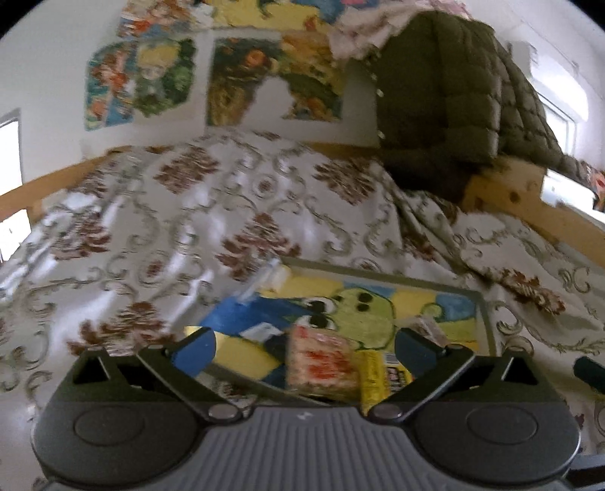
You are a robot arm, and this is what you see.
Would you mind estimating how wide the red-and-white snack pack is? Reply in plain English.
7.2 cm or so.

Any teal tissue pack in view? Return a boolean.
False

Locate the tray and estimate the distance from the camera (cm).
463,315, 37.6 cm

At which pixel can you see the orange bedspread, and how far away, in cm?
I can't answer that: there isn't an orange bedspread in the photo.

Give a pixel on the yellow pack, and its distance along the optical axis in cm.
378,378, 24.4 cm

